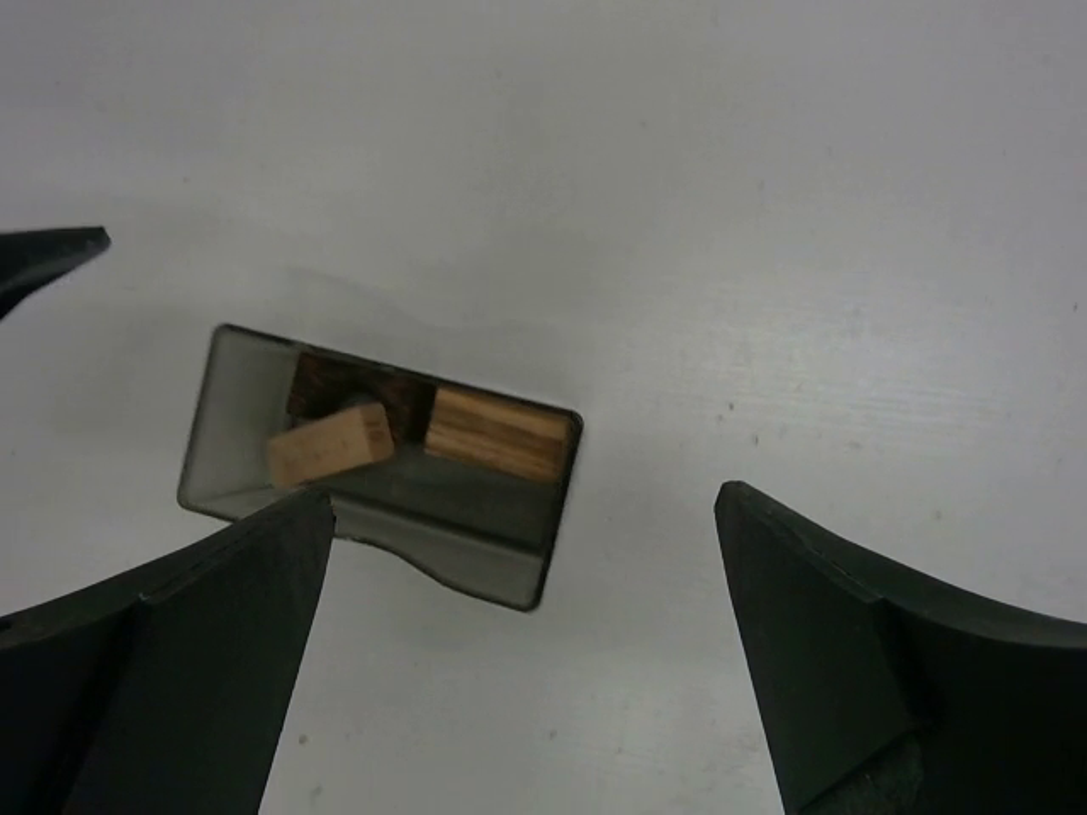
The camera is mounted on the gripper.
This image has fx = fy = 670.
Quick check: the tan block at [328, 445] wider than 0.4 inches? Yes
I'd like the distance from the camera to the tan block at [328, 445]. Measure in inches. The camera is 11.6 inches from the tan block at [328, 445].
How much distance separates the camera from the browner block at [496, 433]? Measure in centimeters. 29.5 centimeters or so.
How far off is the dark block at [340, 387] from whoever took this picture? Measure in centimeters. Close to 33.4 centimeters.
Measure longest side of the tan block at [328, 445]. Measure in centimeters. Roughly 6.0 centimeters.
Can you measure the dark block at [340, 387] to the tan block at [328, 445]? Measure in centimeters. Somewhere around 4.7 centimeters.
